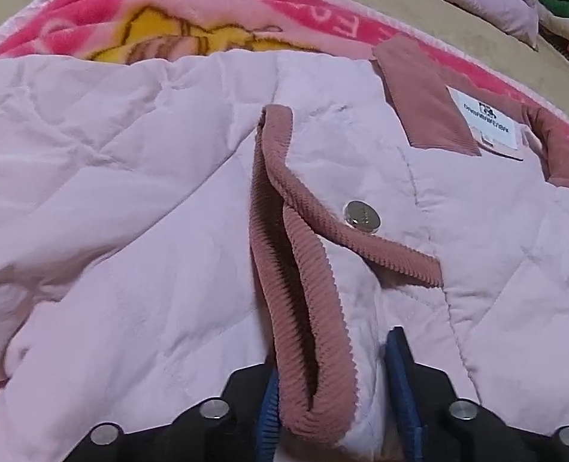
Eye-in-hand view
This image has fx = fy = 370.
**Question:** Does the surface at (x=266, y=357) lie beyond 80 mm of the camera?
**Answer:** yes

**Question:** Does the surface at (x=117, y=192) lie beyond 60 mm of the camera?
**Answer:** yes

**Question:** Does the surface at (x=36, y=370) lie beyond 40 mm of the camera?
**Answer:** yes

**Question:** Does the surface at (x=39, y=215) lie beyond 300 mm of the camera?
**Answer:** no

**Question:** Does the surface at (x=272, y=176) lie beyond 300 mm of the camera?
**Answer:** no

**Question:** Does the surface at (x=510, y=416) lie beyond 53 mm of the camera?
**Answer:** yes

